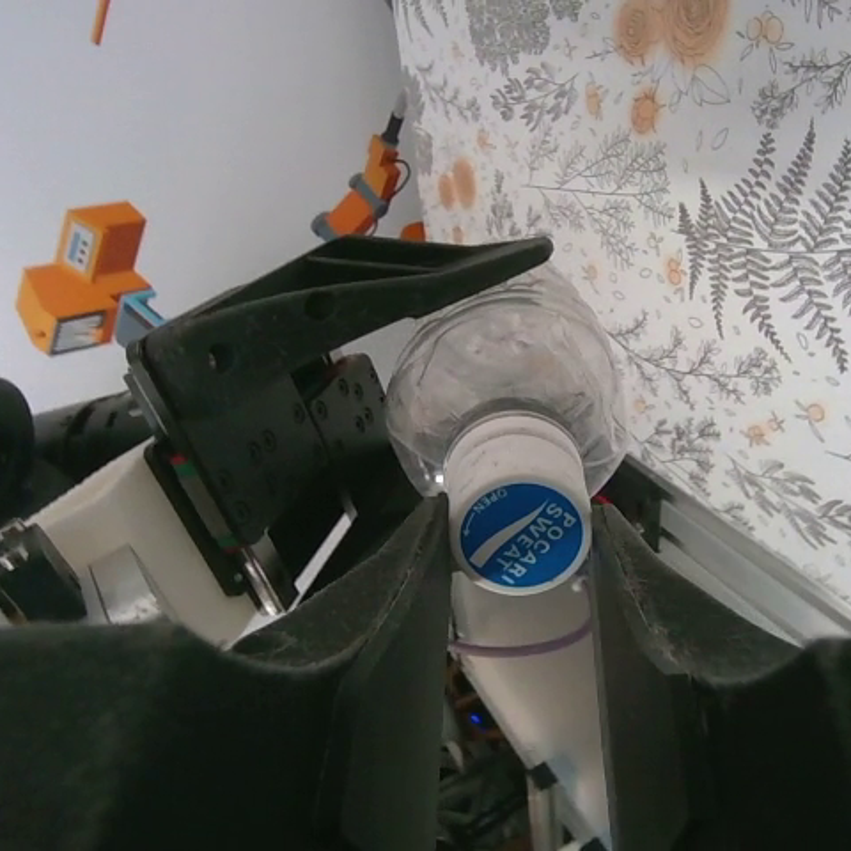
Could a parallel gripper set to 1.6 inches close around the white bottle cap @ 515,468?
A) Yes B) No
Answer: A
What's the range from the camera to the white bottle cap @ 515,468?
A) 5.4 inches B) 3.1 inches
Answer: A
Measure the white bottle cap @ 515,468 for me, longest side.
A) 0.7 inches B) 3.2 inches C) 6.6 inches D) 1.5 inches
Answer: D
